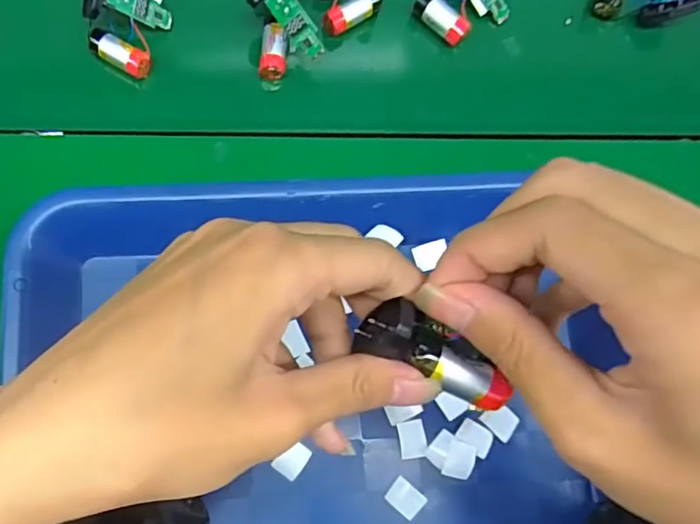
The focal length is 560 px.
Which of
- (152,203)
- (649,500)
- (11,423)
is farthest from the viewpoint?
(152,203)

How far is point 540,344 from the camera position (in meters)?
0.169

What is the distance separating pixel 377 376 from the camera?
182 mm

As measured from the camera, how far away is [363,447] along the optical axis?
0.988 ft

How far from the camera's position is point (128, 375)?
0.132 metres

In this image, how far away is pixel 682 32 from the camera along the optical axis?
42.4 centimetres

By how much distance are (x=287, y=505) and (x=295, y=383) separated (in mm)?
159

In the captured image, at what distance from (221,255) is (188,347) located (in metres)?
0.027

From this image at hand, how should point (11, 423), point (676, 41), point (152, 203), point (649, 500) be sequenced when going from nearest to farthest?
1. point (11, 423)
2. point (649, 500)
3. point (152, 203)
4. point (676, 41)

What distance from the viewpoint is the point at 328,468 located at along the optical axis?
0.978 ft

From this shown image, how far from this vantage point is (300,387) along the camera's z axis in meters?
0.164

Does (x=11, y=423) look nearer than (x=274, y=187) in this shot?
Yes

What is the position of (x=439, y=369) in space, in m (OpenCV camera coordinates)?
(0.029, 0.037, 0.192)

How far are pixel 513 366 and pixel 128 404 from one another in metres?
0.110

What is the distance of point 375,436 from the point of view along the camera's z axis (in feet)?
0.997

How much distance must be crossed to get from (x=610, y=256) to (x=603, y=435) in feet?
0.164

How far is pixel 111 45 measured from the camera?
0.334 metres

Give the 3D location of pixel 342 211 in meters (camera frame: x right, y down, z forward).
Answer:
(-0.005, -0.027, 0.313)

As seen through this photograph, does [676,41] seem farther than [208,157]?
Yes

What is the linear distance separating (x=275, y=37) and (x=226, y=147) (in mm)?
74

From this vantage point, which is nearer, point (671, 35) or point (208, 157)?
point (208, 157)

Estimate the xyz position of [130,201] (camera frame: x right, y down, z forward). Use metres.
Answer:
(-0.117, -0.033, 0.291)

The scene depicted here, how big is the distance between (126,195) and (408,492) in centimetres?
22.2
